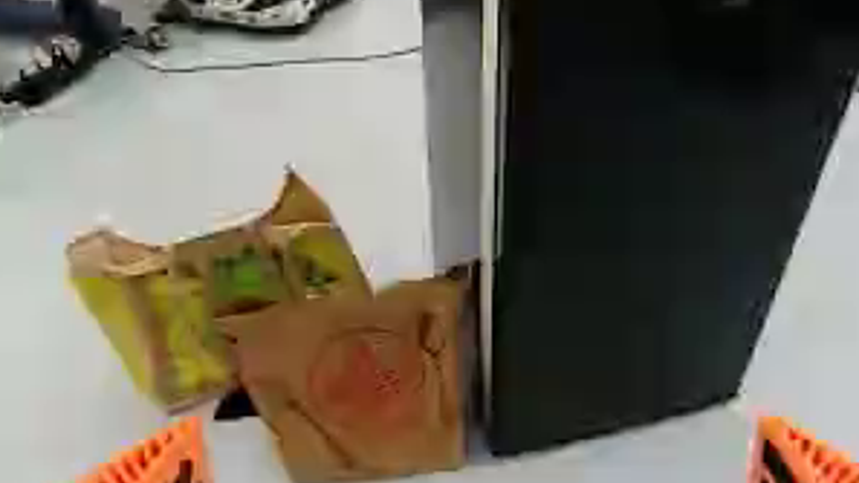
Does the black fridge at (649, 36) appear somewhere other than left of the photo's centre?
(A) no
(B) yes
B
Were the black fridge at (649, 36) exchanged with an item placed at the very middle of the picture, in which direction, right or left, would the black fridge at (649, 36) be carried?
(A) right
(B) left
B
